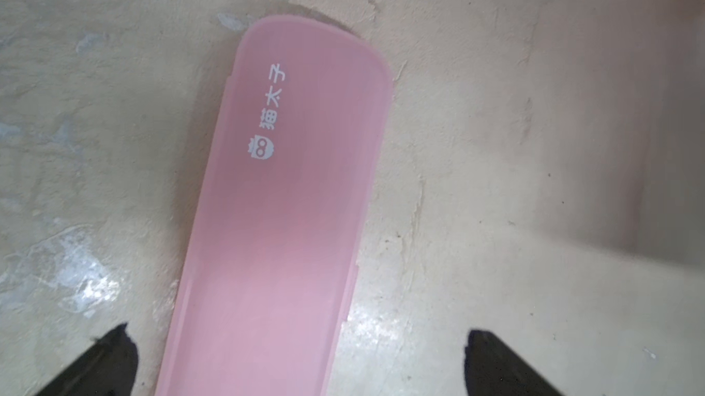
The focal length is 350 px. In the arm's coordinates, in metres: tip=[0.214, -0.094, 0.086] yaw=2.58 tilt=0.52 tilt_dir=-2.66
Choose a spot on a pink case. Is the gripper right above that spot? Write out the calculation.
Pink case: pixel (269, 272)
Going straight down, the gripper lands at: (270, 274)
Gap right in the image ~ -0.001 m
Gap up in the image ~ 0.001 m
Image right, in the arm's axes = (cos(yaw), sin(yaw)) = (cos(2.58), sin(2.58)) = (-0.846, 0.533)
Image up, in the arm's axes = (-sin(yaw), cos(yaw)) = (-0.533, -0.846)
Move = gap right * image right + gap up * image up = -0.001 * (-0.846, 0.533) + 0.001 * (-0.533, -0.846) = (0.000, -0.001) m
Target = tip + move = (0.214, -0.094) + (0.000, -0.001) = (0.214, -0.095) m
Distance to move = sqrt(0.000**2 + (-0.001)**2) = 0.001 m
Lined up (within 0.02 m)? 0.001 < 0.02, so yes
